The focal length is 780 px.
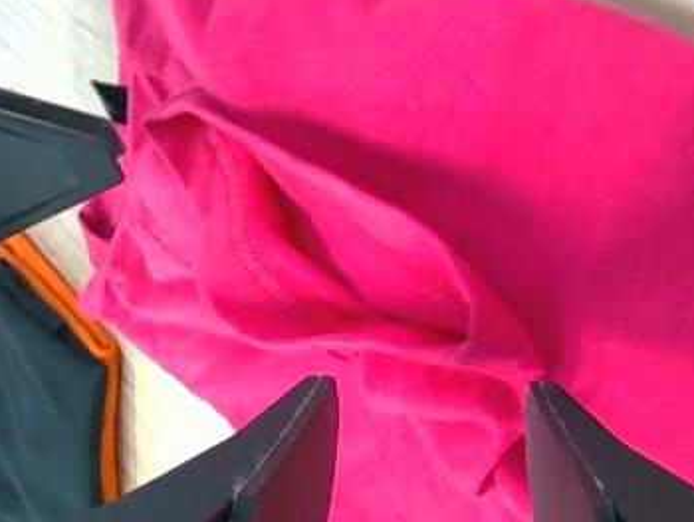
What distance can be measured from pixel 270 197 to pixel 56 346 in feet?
0.80

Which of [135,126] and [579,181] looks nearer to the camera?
[579,181]

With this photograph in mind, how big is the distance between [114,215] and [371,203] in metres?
0.20

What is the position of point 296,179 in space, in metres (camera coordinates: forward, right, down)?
(0.208, -0.013, -0.021)

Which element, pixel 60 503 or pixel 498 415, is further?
pixel 60 503

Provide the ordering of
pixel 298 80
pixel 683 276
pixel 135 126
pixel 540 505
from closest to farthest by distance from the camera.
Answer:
pixel 540 505 < pixel 683 276 < pixel 298 80 < pixel 135 126

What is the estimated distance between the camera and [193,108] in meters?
0.23

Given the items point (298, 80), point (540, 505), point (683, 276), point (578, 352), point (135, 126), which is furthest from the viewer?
point (135, 126)

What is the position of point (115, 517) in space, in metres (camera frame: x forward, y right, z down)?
(0.081, -0.023, 0.026)

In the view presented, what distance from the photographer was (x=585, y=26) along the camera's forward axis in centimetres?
14.6

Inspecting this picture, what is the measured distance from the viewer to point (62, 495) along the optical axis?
44.6 centimetres

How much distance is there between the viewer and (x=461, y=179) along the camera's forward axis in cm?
17.8

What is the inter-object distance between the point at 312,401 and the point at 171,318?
19.4 centimetres

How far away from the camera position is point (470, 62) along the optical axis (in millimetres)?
164

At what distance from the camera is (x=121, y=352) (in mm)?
415

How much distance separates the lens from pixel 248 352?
285mm

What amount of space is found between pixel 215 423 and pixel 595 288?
0.740ft

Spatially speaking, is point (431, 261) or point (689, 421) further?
point (431, 261)

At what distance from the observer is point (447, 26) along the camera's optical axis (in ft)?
0.54

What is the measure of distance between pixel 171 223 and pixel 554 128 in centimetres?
15.8

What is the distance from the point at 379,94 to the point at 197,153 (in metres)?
0.08

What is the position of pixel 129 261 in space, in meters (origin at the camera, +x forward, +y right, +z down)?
(0.331, -0.088, 0.000)

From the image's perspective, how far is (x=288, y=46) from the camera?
19.3 cm
